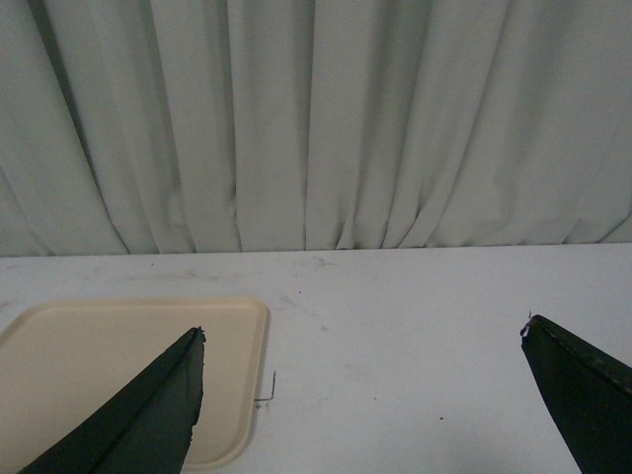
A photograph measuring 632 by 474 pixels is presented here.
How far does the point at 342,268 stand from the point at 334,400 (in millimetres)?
234

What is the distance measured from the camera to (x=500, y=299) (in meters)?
0.532

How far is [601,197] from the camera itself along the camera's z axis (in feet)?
1.914

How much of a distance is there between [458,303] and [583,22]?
0.361 meters

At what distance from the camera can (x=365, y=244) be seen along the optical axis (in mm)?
634

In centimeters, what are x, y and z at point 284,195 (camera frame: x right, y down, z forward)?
(-4.5, -6.7, 56.1)

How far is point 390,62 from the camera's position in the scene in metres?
0.467

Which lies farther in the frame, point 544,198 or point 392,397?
point 544,198

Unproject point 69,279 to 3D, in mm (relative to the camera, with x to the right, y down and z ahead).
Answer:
(-362, 56, 572)

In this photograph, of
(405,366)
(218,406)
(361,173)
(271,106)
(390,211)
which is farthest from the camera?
(390,211)

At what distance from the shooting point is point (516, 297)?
1.757ft

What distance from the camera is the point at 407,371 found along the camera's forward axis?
42.7 cm

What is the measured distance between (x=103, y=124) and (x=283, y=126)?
230mm

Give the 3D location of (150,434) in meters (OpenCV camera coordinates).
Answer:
(-0.031, 0.036, 0.073)

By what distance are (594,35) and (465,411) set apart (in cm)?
44.5

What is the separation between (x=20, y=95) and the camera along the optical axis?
46.2cm

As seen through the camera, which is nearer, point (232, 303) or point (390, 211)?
point (232, 303)

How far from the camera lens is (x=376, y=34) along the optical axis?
43.5 cm

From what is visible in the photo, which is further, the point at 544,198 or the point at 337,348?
the point at 544,198

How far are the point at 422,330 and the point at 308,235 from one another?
225 millimetres

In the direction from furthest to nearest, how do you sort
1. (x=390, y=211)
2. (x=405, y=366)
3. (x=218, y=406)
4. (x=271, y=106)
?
1. (x=390, y=211)
2. (x=271, y=106)
3. (x=405, y=366)
4. (x=218, y=406)

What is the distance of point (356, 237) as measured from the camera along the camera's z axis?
623 mm

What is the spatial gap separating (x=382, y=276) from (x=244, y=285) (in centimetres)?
20.1
